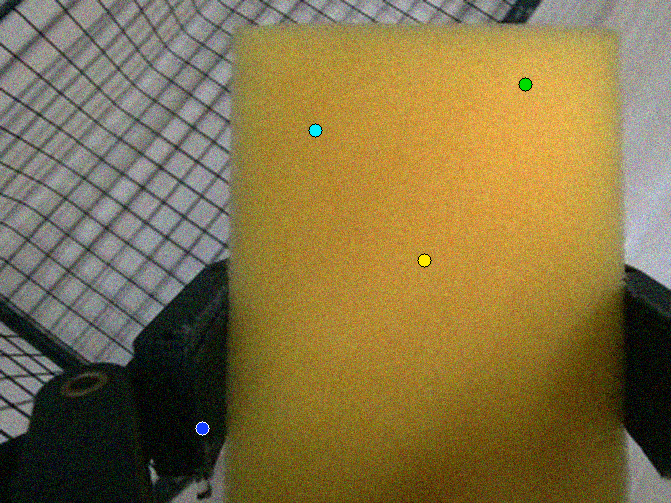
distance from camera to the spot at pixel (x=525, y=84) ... 6.9 cm
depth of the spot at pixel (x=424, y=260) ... 7.2 cm
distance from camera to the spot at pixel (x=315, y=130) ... 7.2 cm
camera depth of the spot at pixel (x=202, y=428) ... 6.9 cm
